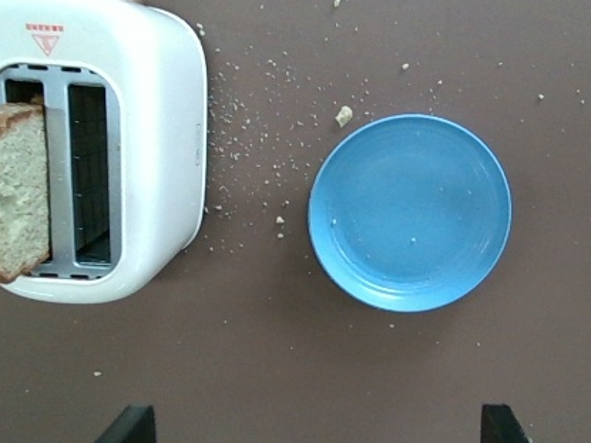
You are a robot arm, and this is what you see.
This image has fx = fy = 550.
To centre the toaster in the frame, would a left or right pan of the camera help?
left
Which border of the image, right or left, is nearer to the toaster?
left
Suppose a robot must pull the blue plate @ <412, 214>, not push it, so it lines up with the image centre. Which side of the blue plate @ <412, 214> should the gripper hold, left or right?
left
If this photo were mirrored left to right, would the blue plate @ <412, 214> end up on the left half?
yes
